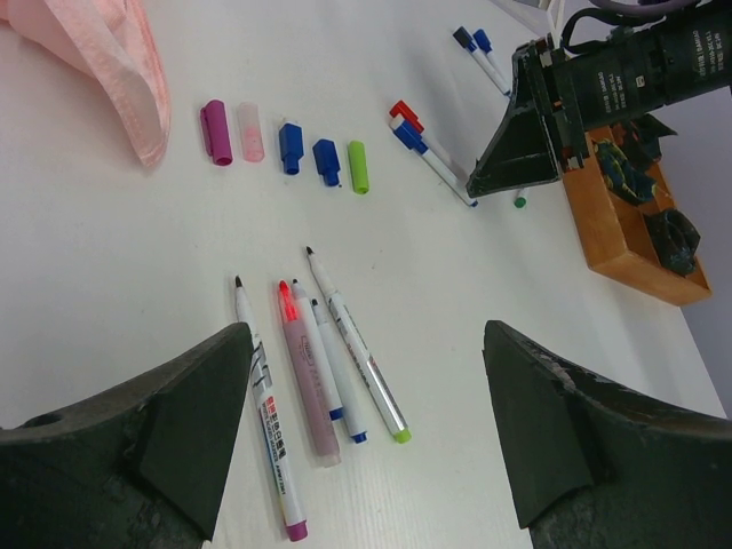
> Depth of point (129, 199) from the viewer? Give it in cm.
22.9
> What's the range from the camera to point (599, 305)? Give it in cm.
51.7
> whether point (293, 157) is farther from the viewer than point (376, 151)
no
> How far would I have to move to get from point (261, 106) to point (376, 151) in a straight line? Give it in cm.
10.2
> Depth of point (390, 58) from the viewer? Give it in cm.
44.3
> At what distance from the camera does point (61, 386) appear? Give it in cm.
18.3
